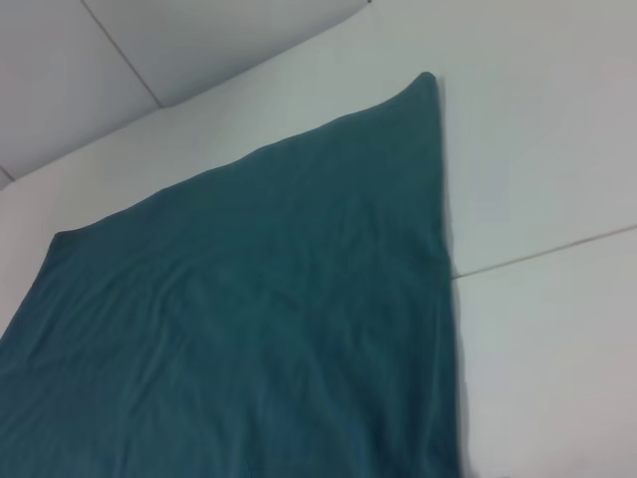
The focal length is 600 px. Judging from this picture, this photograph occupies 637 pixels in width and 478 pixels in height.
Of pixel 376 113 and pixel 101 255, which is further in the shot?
pixel 101 255

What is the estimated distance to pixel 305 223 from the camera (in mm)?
538

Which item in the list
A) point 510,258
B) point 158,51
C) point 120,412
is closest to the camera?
point 510,258

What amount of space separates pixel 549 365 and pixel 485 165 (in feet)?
0.644

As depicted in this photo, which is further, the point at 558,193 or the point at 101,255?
the point at 101,255

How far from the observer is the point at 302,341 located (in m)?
0.428

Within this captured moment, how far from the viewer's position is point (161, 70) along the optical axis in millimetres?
976

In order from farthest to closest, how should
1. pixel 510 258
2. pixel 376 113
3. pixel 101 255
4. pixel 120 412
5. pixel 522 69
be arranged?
pixel 101 255, pixel 376 113, pixel 522 69, pixel 120 412, pixel 510 258

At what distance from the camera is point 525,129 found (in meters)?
0.479

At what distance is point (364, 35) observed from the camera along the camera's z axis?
2.651ft

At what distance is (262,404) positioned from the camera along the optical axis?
40.0 cm

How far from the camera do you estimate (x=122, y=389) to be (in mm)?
494

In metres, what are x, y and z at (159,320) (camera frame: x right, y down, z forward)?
(-0.148, 0.071, 0.543)

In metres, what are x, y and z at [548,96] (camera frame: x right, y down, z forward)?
(0.183, -0.119, 0.497)

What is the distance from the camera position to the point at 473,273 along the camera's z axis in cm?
39.4

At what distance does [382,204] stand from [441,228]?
7.2 cm

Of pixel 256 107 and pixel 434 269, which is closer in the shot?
pixel 434 269

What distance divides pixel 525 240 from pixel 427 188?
0.111 m

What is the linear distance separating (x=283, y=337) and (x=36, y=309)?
1.276 feet

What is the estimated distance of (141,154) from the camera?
910 millimetres

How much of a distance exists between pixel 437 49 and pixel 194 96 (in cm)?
47.1

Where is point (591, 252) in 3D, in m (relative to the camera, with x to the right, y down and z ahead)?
(0.158, 0.006, 0.359)

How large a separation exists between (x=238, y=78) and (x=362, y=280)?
0.603 meters
